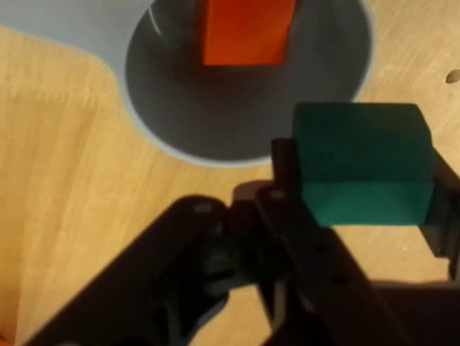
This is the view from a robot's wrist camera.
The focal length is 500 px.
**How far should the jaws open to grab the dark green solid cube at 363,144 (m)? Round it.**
0.04 m.

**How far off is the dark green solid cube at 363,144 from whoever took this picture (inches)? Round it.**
6 in.

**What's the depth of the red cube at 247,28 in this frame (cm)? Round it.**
18 cm.

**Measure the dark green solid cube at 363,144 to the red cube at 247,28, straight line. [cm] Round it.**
6 cm.

